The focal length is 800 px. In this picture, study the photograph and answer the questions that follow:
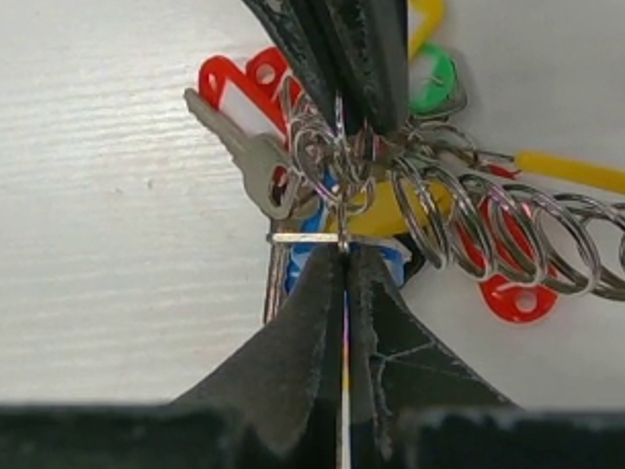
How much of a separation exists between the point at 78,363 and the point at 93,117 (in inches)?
3.00

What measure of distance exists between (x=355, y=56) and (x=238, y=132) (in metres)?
0.121

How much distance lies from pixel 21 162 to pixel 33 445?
0.785 ft

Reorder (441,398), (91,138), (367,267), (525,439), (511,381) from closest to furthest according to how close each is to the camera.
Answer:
1. (525,439)
2. (441,398)
3. (367,267)
4. (511,381)
5. (91,138)

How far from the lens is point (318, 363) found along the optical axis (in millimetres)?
91

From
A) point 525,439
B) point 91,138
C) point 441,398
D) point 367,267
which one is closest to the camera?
point 525,439

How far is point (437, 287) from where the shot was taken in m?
0.238

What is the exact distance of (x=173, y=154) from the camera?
0.252 m

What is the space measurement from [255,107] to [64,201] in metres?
0.066

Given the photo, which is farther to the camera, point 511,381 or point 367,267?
point 511,381

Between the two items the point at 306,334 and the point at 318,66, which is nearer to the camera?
the point at 306,334

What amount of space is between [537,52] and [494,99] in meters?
0.021

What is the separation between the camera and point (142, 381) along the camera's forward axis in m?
0.244

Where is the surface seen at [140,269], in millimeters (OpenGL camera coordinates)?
(-52, -10, -249)

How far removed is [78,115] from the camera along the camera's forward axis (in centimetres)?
25.7

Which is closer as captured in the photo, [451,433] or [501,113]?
[451,433]

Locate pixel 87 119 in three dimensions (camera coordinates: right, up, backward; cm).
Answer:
(-7.1, 3.7, -25.6)

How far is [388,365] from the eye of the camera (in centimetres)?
9.0

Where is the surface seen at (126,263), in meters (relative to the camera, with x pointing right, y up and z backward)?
(-0.057, -0.008, -0.249)

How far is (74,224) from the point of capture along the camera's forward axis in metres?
0.253

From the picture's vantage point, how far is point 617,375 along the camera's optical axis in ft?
0.752

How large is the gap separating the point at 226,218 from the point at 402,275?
0.186 feet

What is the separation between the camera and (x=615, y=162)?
0.236m
